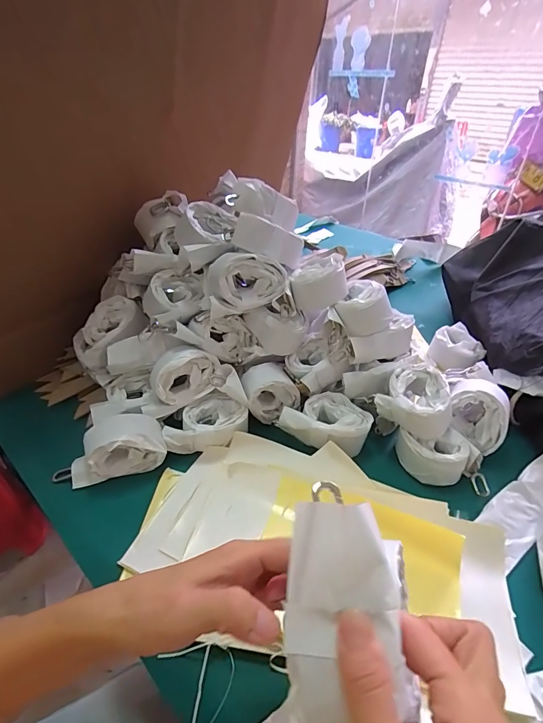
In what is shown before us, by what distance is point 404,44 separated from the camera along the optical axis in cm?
211.9

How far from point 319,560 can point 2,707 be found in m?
0.238

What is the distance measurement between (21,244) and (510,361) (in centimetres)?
69.3

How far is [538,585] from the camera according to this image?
391 mm

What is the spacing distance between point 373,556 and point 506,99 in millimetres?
2874

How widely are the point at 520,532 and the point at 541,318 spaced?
349mm

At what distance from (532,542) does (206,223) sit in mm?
583

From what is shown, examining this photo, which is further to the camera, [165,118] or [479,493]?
[165,118]

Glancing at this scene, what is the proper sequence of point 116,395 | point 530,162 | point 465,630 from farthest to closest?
point 530,162 → point 116,395 → point 465,630

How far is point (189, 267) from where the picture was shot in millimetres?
534

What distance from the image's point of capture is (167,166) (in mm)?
1062

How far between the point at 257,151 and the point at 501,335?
0.803m

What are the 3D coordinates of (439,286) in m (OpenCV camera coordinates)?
(0.445, -0.199, 1.016)

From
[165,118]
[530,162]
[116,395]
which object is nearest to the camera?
[116,395]

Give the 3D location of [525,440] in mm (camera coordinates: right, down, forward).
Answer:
(364, 114, 547)

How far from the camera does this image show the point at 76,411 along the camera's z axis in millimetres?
572

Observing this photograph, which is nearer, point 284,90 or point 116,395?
point 116,395

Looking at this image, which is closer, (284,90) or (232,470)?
(232,470)

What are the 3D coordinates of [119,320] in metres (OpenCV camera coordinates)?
(-0.233, -0.063, 0.586)

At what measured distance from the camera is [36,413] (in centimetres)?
58.1

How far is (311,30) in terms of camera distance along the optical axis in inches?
29.70

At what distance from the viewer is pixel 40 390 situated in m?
0.616

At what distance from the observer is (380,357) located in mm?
542
